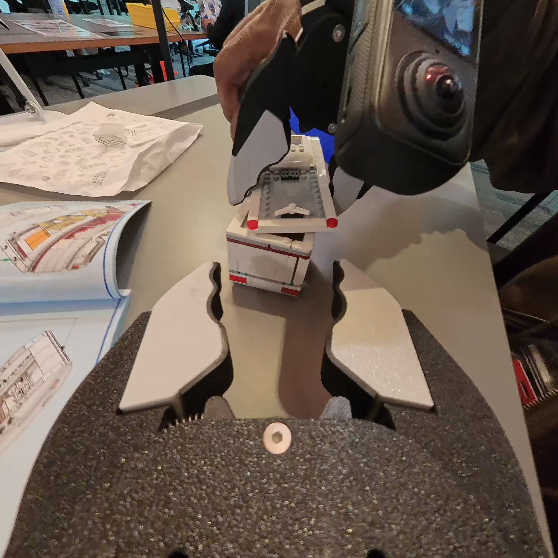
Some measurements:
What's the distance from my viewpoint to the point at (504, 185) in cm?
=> approximately 31.1 centimeters
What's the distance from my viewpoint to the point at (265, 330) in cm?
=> approximately 19.6 centimeters
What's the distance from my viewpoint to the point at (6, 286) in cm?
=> approximately 16.0 centimeters
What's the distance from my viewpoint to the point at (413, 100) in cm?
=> approximately 6.9 centimeters
